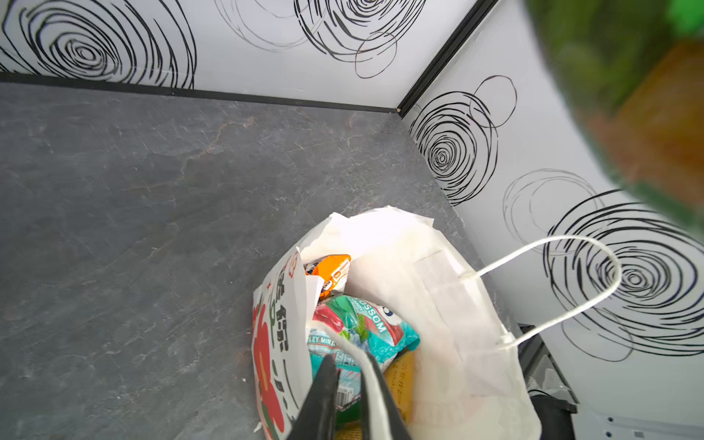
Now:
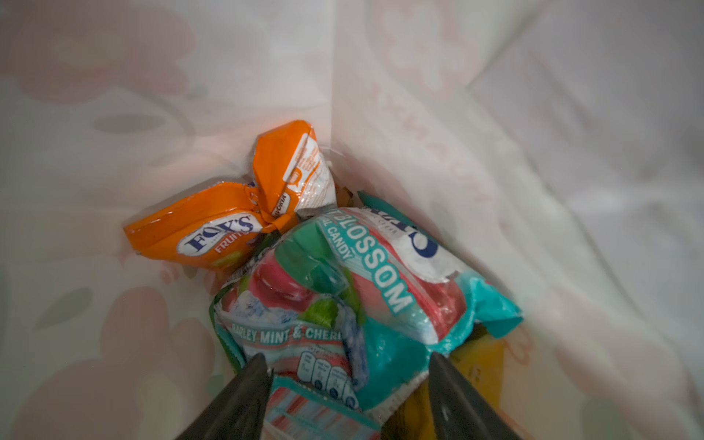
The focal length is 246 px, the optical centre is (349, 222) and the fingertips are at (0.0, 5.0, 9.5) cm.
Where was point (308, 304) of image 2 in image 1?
[341, 329]
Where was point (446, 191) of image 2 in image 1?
[400, 288]
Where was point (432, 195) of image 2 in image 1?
[392, 293]
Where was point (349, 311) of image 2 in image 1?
[359, 334]
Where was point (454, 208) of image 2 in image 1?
[400, 299]
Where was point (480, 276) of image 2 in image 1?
[408, 324]
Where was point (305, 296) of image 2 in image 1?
[341, 324]
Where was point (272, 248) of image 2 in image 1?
[323, 303]
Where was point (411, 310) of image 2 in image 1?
[385, 332]
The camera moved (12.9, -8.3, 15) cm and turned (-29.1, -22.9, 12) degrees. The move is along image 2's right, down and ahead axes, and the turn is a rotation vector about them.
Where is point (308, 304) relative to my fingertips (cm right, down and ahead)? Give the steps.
Same point in image 1: (341, 329)
Lens distortion: small
Corrected for the turn = (341, 329) rotated by (29.1, 22.9, -12) degrees = (451, 189)
Disparity in x = 451 - 308 = 143 px
Pixels from centre = 451 - 349 = 102 px
Depth = (focal length × move right - pixels from centre × move ahead) / disparity = (246 × 12.9 - 102 × 15) / 143 = (3173.4 - 1530) / 143 = 1643.4 / 143 = 11.5 cm
Right of the camera ≈ -1.9 cm
Down from the camera ≈ 3.6 cm
From the fingertips = (right, down, depth) - fingertips = (-1.9, 3.6, 11.5) - (0.0, 5.0, 9.5) = (-1.9, -1.4, 2.0) cm
Would closing now pinch that exact spot? no
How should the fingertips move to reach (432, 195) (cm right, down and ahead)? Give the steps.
Same point in image 1: (392, 293)
Lens distortion: small
Corrected for the turn = (392, 293) rotated by (29.1, 22.9, -12) degrees = (511, 141)
Disparity in x = 511 - 432 = 79 px
Pixels from centre = 511 - 349 = 162 px
Depth = (focal length × move right - pixels from centre × move ahead) / disparity = (246 × 12.9 - 162 × 15) / 79 = (3173.4 - 2430) / 79 = 743.4 / 79 = 9.4 cm
Right of the camera = (x - centre x) × depth / focal length = (432 - 349) × 9.4 / 246 = 3.2 cm
Down from the camera = (y - centre y) × depth / focal length = (195 - 222) × 9.4 / 246 = -1.0 cm
From the fingertips = (right, down, depth) - fingertips = (3.2, -1.0, 9.4) - (0.0, 5.0, 9.5) = (3.2, -6.0, -0.1) cm
Would closing now pinch that exact spot? no
